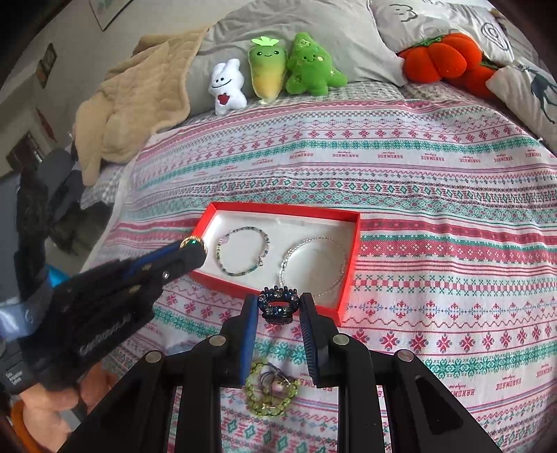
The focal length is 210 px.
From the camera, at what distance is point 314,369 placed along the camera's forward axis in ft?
0.220

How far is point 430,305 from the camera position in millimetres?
158

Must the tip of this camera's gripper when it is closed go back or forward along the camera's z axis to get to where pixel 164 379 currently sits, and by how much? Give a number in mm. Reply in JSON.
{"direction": "back", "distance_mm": 73}

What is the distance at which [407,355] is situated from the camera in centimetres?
6.2

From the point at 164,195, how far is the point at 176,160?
0.138 metres

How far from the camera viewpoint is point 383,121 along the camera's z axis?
0.962 ft

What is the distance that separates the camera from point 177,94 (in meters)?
0.572

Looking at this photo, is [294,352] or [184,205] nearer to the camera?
[294,352]

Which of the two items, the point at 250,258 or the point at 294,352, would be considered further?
the point at 250,258

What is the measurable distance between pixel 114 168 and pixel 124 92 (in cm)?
37.8

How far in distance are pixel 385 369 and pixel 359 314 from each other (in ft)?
0.429

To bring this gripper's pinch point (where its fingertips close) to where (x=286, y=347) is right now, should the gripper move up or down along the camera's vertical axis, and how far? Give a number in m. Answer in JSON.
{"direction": "down", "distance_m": 0.061}

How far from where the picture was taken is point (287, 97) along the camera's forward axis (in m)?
0.512

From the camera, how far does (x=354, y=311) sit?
189 millimetres

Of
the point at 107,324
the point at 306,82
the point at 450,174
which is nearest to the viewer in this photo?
the point at 107,324

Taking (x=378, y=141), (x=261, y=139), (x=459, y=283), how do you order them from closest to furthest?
1. (x=459, y=283)
2. (x=378, y=141)
3. (x=261, y=139)

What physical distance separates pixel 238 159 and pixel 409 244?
0.326 meters

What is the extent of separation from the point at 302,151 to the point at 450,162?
24.3 cm

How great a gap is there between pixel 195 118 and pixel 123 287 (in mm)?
760

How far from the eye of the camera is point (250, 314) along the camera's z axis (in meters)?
0.095

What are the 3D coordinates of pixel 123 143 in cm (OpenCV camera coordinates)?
(-67.7, -44.0, 67.4)

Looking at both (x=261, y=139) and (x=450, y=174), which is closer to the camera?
(x=450, y=174)

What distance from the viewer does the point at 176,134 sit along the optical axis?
0.485 meters

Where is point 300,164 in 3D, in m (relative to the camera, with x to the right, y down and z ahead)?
(0.033, -0.123, 0.315)

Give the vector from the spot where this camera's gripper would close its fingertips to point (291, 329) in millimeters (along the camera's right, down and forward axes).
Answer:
(11, 45, 67)

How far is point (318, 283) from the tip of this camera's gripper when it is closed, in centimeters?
5.7

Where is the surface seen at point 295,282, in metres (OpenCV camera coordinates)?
(0.014, 0.033, 0.187)
